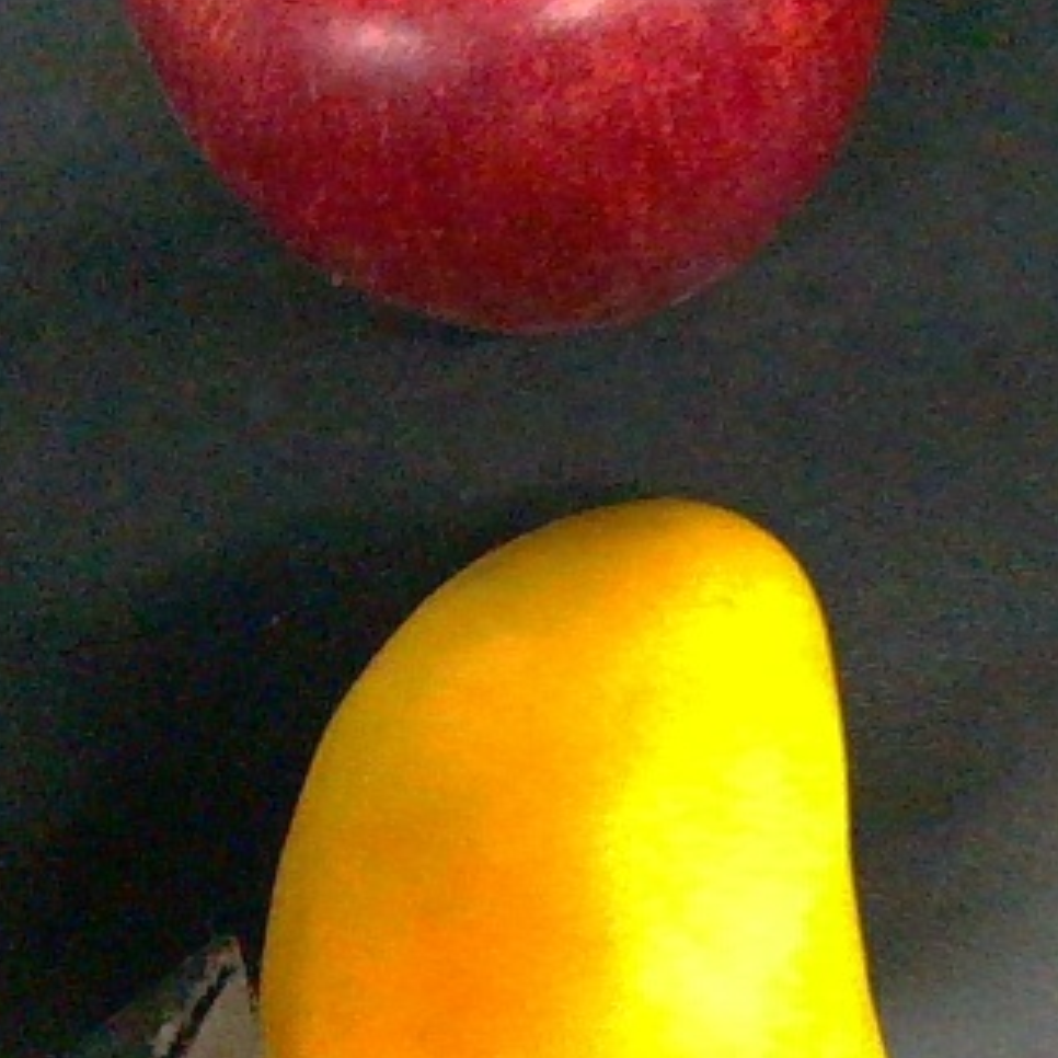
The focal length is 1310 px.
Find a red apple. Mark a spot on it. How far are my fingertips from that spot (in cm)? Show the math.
Where the fingertips would meet: pixel (761, 974), depth ≈ 10.0 cm
Red apple: pixel (530, 103), depth ≈ 12.2 cm
Forward = object depth − fingertip depth = 12.2 − 10.0 = 2.2 cm
Right of the fingertips ≈ -2.0 cm
Down from the fingertips ≈ -7.6 cm
Distance = √(forward² + right² + down²) = √(2.2² + (-2.0)² + (-7.6)²) = 8.2 cm
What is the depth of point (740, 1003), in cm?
10.9
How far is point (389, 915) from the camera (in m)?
0.11
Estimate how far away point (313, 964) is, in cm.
11.5
